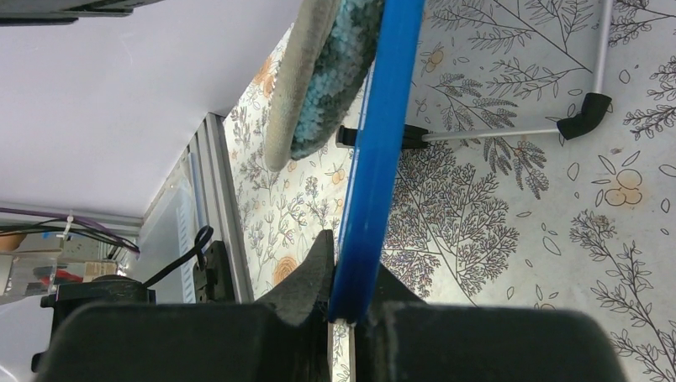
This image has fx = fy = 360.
Query: How far is the spot at pixel (457,135) from me, looking through this camera?
Result: 22.7 centimeters.
Query: Which sits in front relative to the camera, the spot at pixel (113,240) or the spot at pixel (202,269)?
Result: The spot at pixel (202,269).
Query: What's the depth of the spot at pixel (69,135) in this frame?
Result: 50.2 centimeters.
